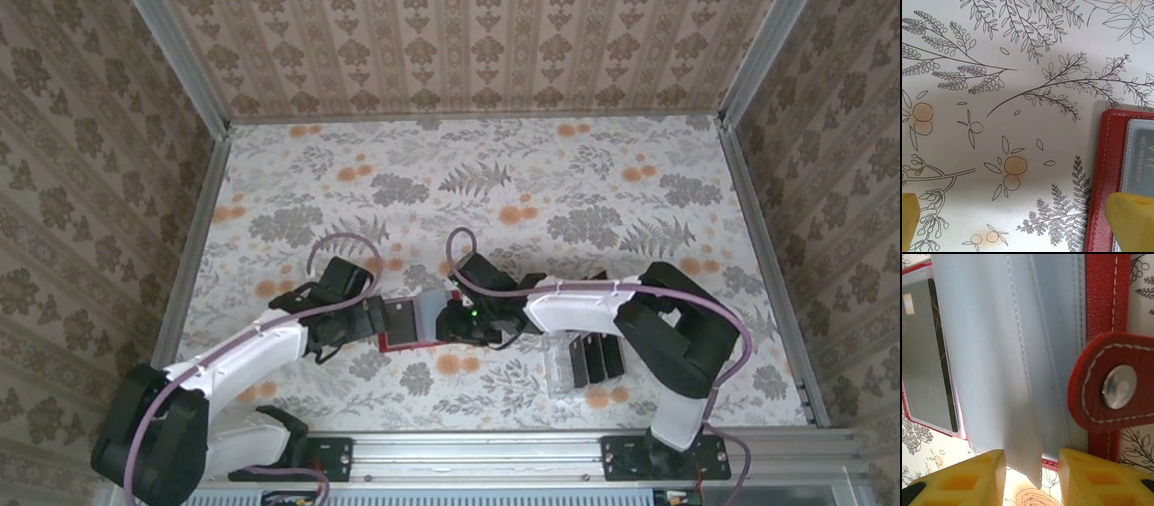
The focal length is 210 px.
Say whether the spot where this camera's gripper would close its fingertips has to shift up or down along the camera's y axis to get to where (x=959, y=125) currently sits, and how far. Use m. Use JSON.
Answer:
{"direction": "up", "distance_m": 0.035}

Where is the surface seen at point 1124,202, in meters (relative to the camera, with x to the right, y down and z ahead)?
(0.040, 0.032, 0.087)

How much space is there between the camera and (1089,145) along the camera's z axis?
0.12 metres

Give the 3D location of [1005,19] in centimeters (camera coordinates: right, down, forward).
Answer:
(-1.2, -5.7, 10.9)

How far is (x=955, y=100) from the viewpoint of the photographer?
10.8cm

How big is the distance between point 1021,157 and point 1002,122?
0.02m

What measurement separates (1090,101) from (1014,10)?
0.07 metres

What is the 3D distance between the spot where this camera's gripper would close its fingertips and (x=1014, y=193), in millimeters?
23

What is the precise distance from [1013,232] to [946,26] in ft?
0.39

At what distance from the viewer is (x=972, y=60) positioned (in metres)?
0.11

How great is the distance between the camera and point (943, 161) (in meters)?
0.11

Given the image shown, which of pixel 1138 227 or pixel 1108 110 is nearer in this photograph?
pixel 1138 227

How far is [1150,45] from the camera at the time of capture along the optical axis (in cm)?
12.3

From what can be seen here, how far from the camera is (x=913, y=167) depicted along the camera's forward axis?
0.11 metres

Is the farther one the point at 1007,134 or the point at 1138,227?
the point at 1007,134

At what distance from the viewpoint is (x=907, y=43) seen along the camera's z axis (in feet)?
0.34

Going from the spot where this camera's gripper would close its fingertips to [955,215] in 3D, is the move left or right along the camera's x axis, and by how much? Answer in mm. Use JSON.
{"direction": "left", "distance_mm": 37}

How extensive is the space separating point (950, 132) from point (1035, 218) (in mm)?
69

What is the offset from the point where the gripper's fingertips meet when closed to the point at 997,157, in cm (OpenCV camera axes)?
(-1.3, -1.7, 2.0)

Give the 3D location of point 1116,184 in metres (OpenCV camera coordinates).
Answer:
(0.049, 0.033, 0.116)

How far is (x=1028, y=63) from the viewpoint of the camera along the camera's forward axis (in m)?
0.11

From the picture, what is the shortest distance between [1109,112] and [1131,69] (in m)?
0.03

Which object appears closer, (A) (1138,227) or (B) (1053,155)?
(A) (1138,227)

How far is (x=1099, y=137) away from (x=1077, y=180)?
0.03 meters

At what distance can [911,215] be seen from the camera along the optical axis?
80 millimetres
